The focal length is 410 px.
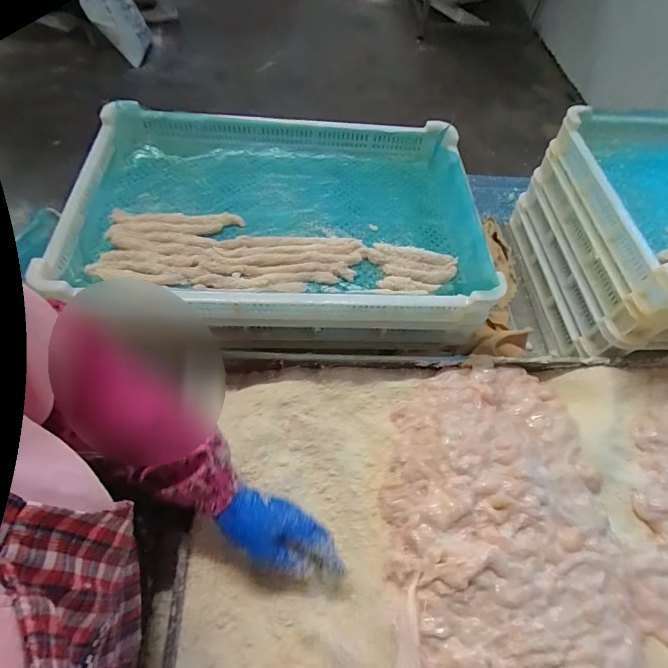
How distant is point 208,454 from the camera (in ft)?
1.29

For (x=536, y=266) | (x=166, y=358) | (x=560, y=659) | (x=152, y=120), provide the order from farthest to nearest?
(x=536, y=266), (x=152, y=120), (x=166, y=358), (x=560, y=659)

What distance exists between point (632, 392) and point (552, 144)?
438 millimetres

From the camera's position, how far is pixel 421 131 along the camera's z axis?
0.73m

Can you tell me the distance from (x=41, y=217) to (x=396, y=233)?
1.67m

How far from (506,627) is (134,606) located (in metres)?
0.37

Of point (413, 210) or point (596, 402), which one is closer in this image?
point (596, 402)

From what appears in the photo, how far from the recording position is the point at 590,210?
0.63 m

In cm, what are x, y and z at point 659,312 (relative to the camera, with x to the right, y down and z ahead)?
(42.1, -2.8, 52.6)

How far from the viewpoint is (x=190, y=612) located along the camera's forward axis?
41.7cm

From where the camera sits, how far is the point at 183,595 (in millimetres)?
418

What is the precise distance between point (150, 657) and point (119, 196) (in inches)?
24.39

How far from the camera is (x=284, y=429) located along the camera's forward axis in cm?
54.8

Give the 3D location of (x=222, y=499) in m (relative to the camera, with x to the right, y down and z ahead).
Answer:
(-0.111, 0.165, 0.407)

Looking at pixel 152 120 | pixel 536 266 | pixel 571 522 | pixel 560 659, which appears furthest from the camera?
pixel 536 266

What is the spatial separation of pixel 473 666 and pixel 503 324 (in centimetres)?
48.2

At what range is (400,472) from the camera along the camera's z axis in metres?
0.52

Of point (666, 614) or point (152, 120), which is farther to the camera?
point (152, 120)

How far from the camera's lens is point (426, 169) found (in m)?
0.73

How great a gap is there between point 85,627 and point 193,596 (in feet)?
0.55

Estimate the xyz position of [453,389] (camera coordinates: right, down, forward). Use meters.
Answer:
(0.167, 0.077, 0.568)

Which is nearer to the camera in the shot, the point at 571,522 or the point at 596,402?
the point at 571,522

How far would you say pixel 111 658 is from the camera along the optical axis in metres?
0.36
